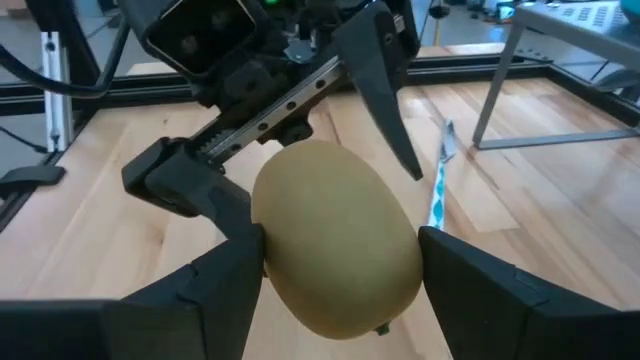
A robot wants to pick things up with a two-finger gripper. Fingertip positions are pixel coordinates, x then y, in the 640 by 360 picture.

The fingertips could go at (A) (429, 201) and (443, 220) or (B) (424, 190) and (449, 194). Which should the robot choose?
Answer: B

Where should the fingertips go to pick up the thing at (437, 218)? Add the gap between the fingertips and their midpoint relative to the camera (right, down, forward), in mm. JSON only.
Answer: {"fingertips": [[420, 191], [454, 198]], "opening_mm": 33, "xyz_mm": [119, 13, 323]}

